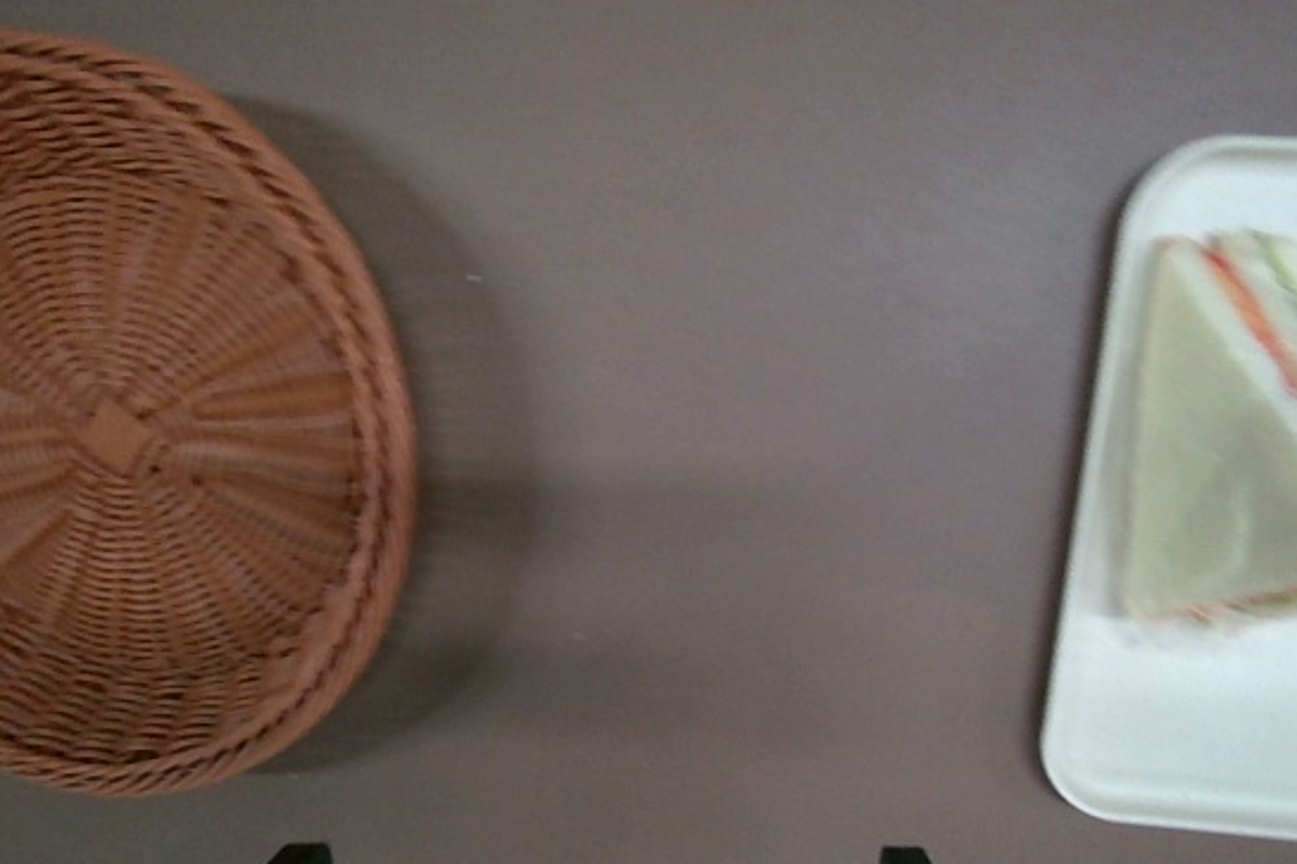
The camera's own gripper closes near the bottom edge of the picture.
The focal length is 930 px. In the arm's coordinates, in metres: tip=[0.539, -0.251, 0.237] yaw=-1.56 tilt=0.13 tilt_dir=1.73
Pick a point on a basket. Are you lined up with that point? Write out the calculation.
Basket: at (141, 420)
Where the gripper would land: (721, 583)
Error right in the image: about -0.247 m
Error up in the image: about 0.071 m
Image right, in the arm's axes = (cos(yaw), sin(yaw)) = (cos(-1.56), sin(-1.56)) = (0.011, -1.000)
Image up, in the arm's axes = (-sin(yaw), cos(yaw)) = (1.000, 0.011)
Move = error right * image right + error up * image up = -0.247 * (0.011, -1.000) + 0.071 * (1.000, 0.011) = (0.068, 0.248) m
Goal = tip + move = (0.539, -0.251) + (0.068, 0.248) = (0.607, -0.003) m
Distance to move = sqrt(0.068^2 + 0.248^2) = 0.257 m
Lined up (within 0.02 m)? 0.257 >= 0.02, so no
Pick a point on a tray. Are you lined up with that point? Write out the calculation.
Tray: at (1245, 743)
Where the gripper would land: (721, 583)
Error right in the image: about 0.218 m
Error up in the image: about -0.065 m
Image right, in the arm's axes = (cos(yaw), sin(yaw)) = (cos(-1.56), sin(-1.56)) = (0.011, -1.000)
Image up, in the arm's axes = (-sin(yaw), cos(yaw)) = (1.000, 0.011)
Move = error right * image right + error up * image up = 0.218 * (0.011, -1.000) + (-0.065) * (1.000, 0.011) = (-0.063, -0.219) m
Goal = tip + move = (0.539, -0.251) + (-0.063, -0.219) = (0.476, -0.470) m
Distance to move = sqrt((-0.063)^2 + (-0.219)^2) = 0.228 m
Lined up (within 0.02 m)? 0.228 >= 0.02, so no
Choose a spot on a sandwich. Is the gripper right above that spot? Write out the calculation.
Sandwich: at (1245, 443)
Where the gripper would land: (721, 583)
Error right in the image: about 0.175 m
Error up in the image: about 0.062 m
Image right, in the arm's axes = (cos(yaw), sin(yaw)) = (cos(-1.56), sin(-1.56)) = (0.011, -1.000)
Image up, in the arm's axes = (-sin(yaw), cos(yaw)) = (1.000, 0.011)
Move = error right * image right + error up * image up = 0.175 * (0.011, -1.000) + 0.062 * (1.000, 0.011) = (0.064, -0.174) m
Goal = tip + move = (0.539, -0.251) + (0.064, -0.174) = (0.603, -0.425) m
Distance to move = sqrt(0.064^2 + (-0.174)^2) = 0.185 m
Lined up (within 0.02 m)? 0.185 >= 0.02, so no
